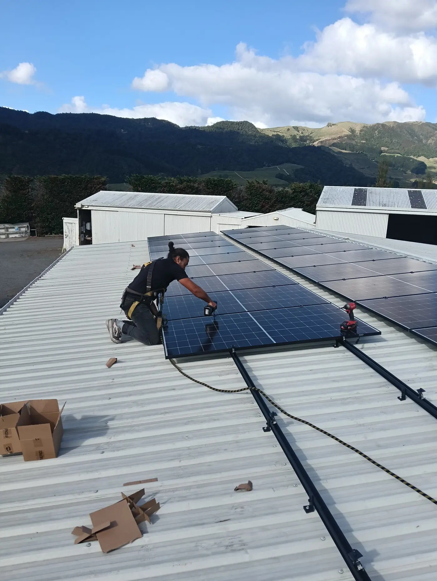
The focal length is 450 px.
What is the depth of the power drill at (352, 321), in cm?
412.1
